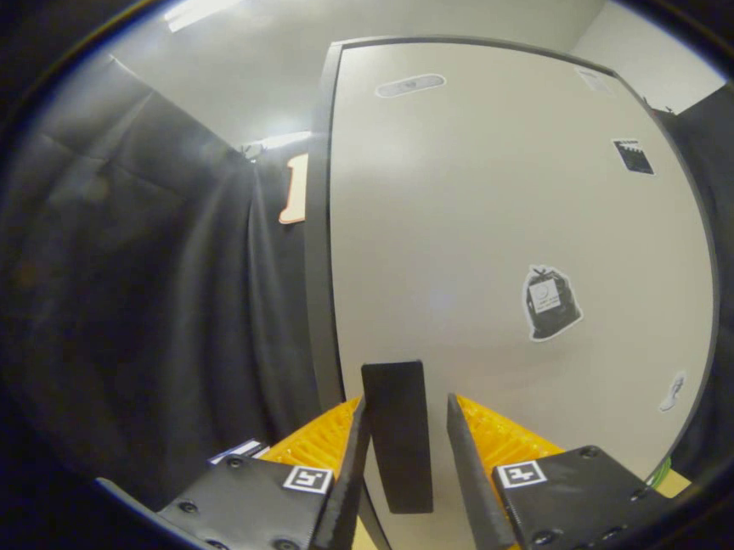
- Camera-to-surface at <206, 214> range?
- ~73.8 cm
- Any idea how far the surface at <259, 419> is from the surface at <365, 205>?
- ~77.0 cm
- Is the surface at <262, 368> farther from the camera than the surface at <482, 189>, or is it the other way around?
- The surface at <262, 368>
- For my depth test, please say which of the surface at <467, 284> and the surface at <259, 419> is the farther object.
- The surface at <259, 419>
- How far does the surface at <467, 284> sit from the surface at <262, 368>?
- ~71.5 cm
